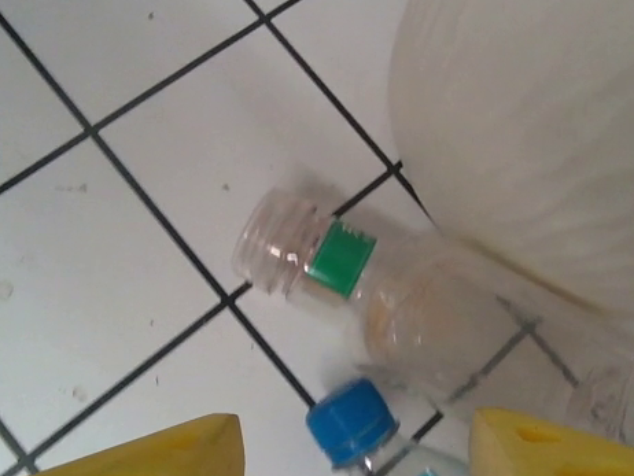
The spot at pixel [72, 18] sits 26.0 cm from the camera.
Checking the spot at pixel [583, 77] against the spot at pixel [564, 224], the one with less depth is the spot at pixel [583, 77].
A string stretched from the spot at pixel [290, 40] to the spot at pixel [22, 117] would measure 12.9 cm.
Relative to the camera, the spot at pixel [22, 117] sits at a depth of 24.8 cm.
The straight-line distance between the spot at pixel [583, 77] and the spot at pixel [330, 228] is 11.0 cm.
